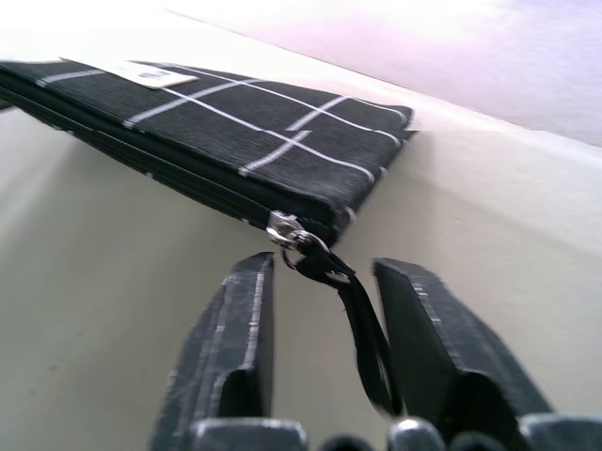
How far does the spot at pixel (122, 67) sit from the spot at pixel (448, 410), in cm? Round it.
approx 18 centimeters

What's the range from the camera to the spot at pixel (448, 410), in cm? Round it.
Maybe 6 centimeters.

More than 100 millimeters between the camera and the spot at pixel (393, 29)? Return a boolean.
True

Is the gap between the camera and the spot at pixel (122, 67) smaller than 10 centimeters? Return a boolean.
False

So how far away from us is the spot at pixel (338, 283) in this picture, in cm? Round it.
10 centimeters from the camera.

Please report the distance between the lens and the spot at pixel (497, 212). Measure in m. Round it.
The spot at pixel (497, 212) sits about 0.17 meters away.

